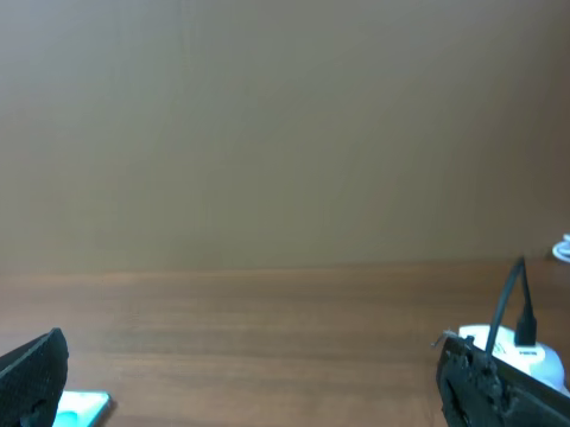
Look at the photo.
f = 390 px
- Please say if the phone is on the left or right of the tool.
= left
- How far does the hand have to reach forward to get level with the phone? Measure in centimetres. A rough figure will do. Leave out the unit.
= 20
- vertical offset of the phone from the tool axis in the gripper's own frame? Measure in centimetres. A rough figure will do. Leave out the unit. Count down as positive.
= 27
